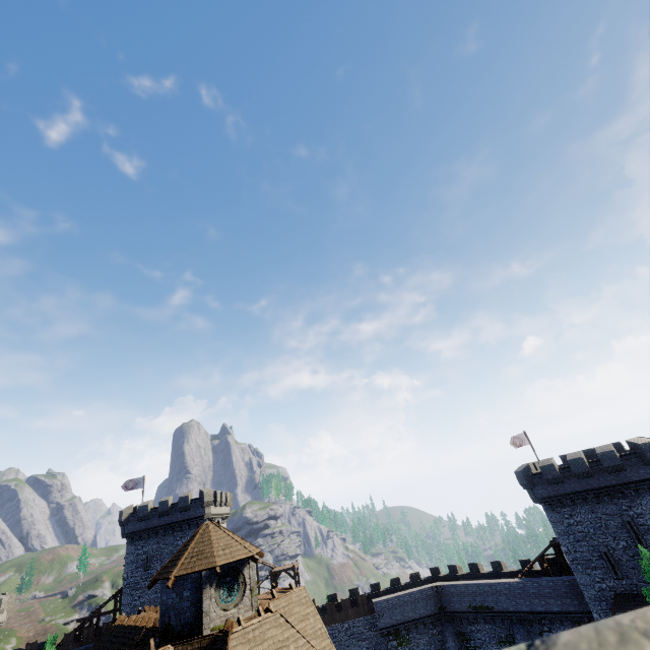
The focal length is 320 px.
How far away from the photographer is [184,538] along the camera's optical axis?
4069cm

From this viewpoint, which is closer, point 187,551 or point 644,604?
point 187,551

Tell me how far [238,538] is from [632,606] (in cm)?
3284

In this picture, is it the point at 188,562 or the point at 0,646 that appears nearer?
the point at 188,562

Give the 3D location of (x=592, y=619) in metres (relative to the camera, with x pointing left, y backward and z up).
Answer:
(-25.33, -30.77, -27.83)

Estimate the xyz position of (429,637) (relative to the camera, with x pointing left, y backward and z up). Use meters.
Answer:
(-12.38, -38.66, -37.15)

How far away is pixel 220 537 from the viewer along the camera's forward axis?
20281mm

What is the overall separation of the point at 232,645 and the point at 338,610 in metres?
35.9

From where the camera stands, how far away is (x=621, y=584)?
27828mm

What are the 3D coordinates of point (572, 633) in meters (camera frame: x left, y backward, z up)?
(-0.23, -0.31, -0.29)

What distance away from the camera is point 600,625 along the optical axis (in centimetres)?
31

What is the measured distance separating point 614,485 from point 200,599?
3469cm

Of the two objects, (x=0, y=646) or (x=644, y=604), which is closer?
(x=644, y=604)

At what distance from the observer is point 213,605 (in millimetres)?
17562

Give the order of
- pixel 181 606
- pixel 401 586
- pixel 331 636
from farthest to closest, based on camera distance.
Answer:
1. pixel 401 586
2. pixel 331 636
3. pixel 181 606

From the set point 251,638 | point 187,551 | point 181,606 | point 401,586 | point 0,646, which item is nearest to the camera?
point 251,638

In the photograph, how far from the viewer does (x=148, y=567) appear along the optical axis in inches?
1542

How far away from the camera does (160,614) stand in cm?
1800

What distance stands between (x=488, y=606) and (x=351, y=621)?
52.2 feet

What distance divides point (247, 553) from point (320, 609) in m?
33.2

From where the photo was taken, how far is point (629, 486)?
28516 mm

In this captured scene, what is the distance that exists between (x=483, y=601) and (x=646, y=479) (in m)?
22.3

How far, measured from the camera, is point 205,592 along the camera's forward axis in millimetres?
17562
